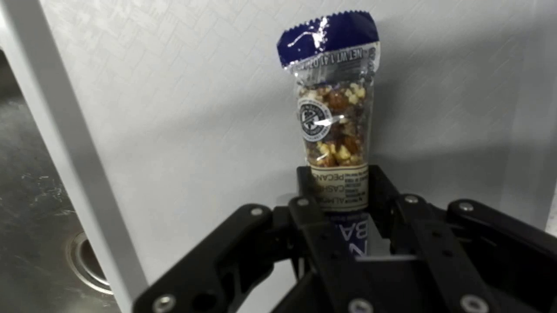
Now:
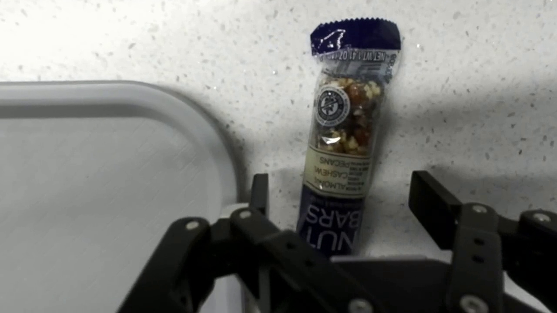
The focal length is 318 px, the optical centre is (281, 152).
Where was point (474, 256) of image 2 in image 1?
on the gripper
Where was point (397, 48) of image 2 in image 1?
moved
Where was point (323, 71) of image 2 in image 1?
moved
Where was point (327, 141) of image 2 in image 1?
moved
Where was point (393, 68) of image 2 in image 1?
moved
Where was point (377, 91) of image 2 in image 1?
moved
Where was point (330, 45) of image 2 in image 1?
moved
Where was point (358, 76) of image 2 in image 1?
moved
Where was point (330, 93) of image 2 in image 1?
moved
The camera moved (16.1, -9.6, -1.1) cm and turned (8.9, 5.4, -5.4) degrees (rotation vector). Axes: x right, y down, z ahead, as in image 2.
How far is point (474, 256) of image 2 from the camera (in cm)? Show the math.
In image 1: it moves with the camera, so can't triangulate
Estimated depth ≈ 8.5 cm
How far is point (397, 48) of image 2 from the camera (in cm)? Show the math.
In image 1: it moved, so can't triangulate
Estimated depth ≈ 16.0 cm
